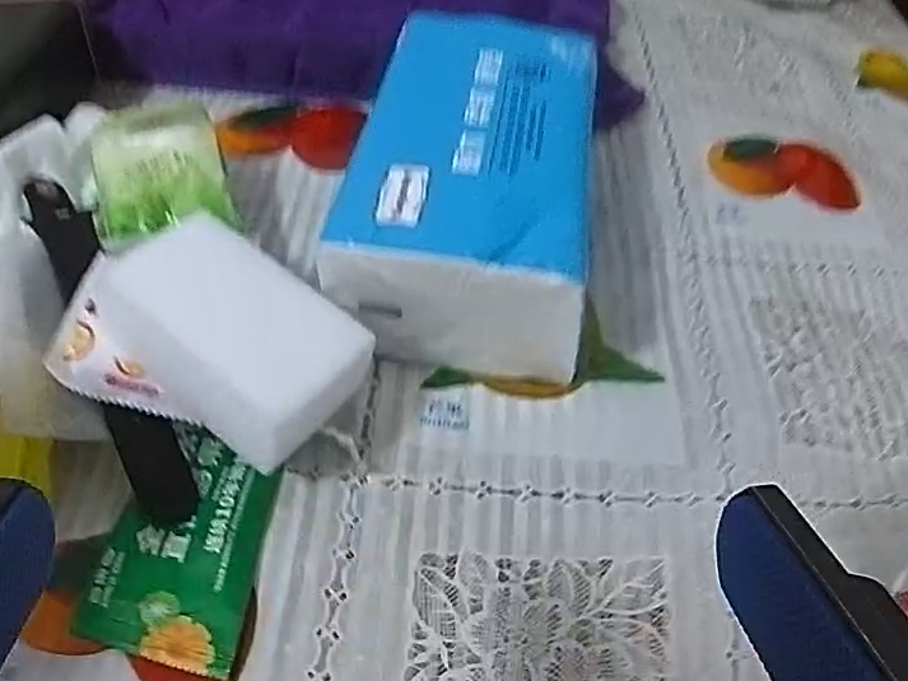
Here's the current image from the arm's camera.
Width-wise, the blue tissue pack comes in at 84 mm.
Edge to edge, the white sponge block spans 55 mm.
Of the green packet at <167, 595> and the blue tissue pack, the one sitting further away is the blue tissue pack.
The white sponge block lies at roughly 232 mm from the camera.
